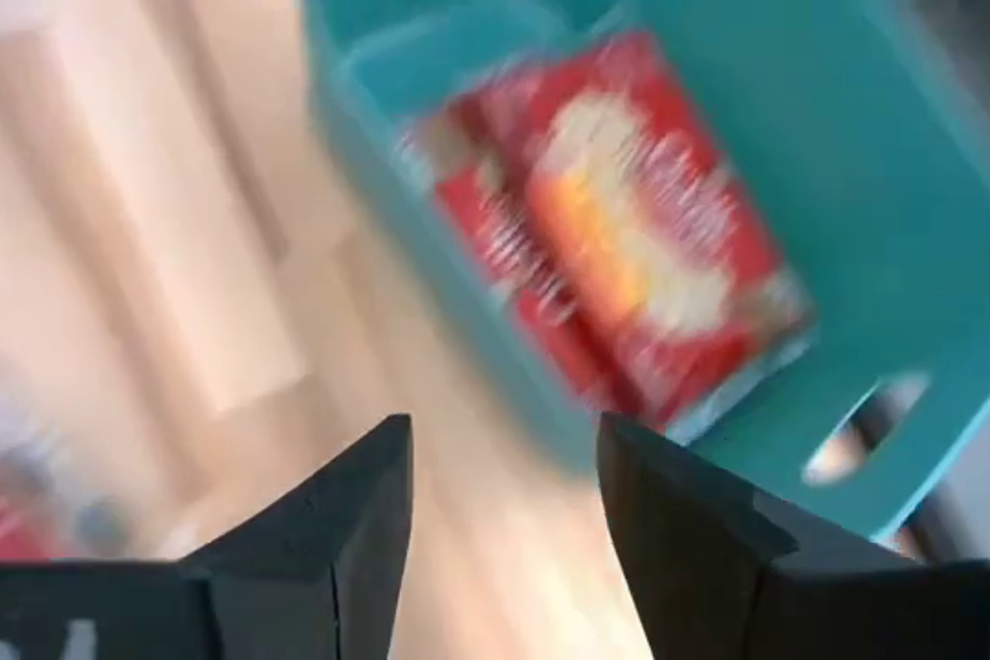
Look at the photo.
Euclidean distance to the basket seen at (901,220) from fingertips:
234 mm
